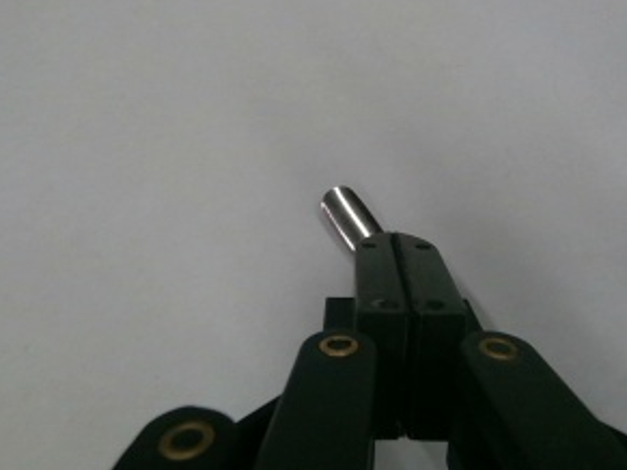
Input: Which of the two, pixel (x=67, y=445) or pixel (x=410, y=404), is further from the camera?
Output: Pixel (x=67, y=445)
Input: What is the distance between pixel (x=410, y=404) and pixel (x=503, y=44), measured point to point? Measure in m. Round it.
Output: 0.11 m
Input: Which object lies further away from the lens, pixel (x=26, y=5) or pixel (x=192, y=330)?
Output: Pixel (x=26, y=5)
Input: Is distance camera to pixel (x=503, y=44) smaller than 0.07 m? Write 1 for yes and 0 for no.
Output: 0
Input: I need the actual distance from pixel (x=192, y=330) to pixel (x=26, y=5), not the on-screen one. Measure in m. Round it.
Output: 0.12 m
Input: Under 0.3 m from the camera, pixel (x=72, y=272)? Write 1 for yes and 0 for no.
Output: 1
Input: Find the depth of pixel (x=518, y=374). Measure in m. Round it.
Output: 0.06 m
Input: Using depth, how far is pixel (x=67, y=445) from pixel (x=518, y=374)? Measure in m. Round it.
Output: 0.09 m
